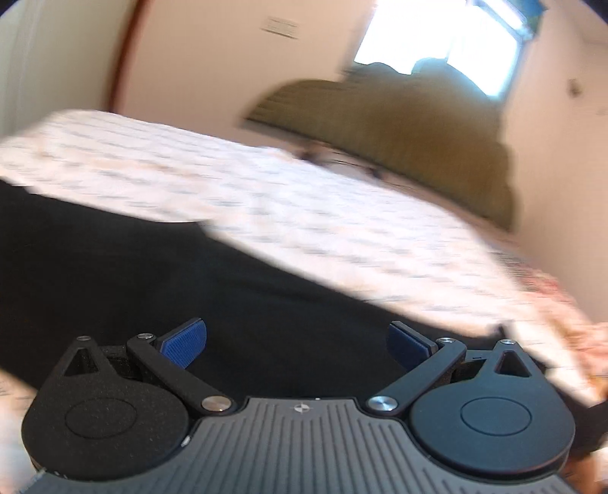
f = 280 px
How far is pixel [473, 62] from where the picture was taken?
~122 cm
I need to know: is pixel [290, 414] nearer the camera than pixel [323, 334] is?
Yes
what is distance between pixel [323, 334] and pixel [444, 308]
~22 cm
